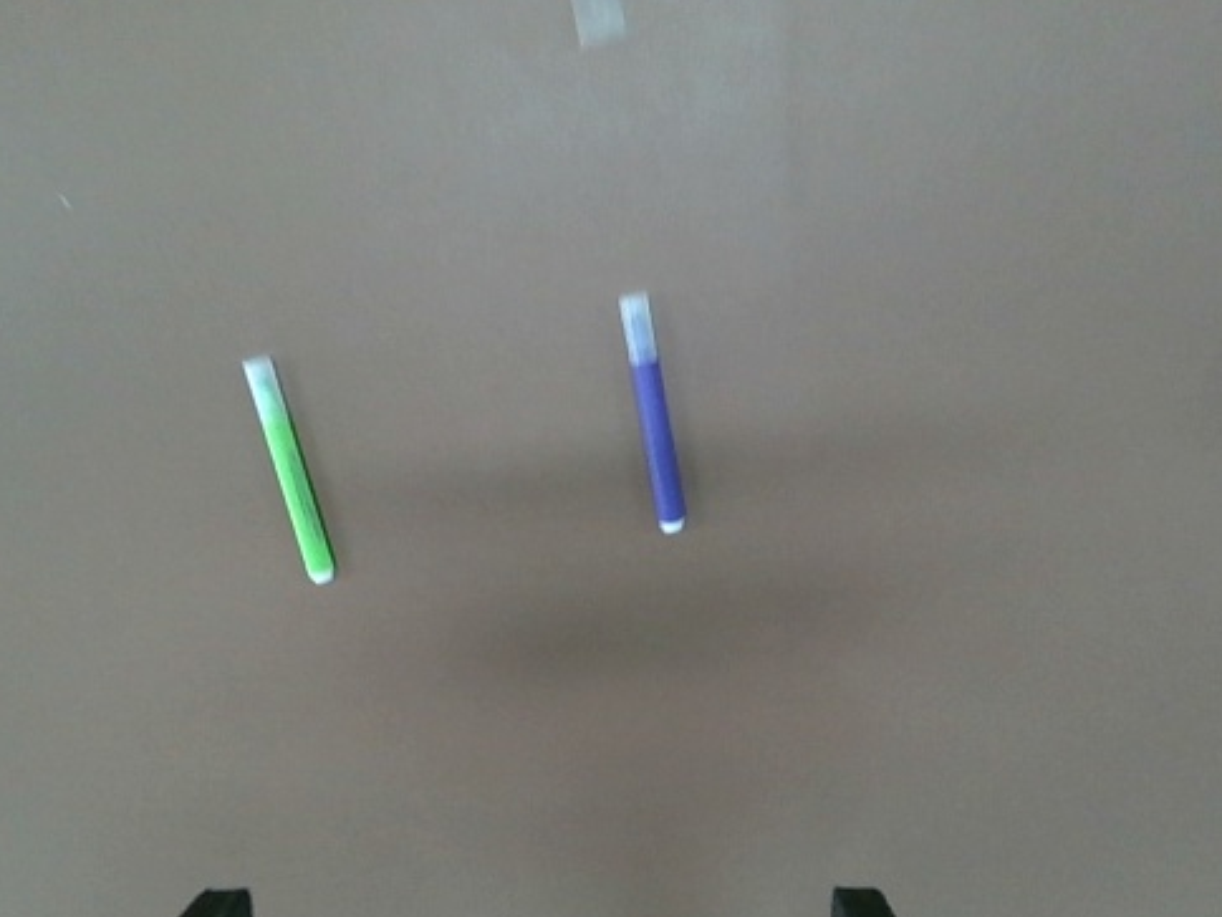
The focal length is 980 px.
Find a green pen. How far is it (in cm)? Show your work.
Pixel: (289, 468)
Endpoints: (256, 358), (326, 582)
Size in the image = sqrt((326 - 256)^2 + (582 - 358)^2) = 235 px
Physical size ≈ 13.4 cm
Depth = focal length * physical size / size in the image = 980 * 13.4 / 235 = 55.9 cm
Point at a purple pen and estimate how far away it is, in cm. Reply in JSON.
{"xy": [657, 415], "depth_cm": 54.3}
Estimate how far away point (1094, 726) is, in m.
0.59
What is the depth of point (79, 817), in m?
0.65
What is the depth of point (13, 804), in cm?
64.6
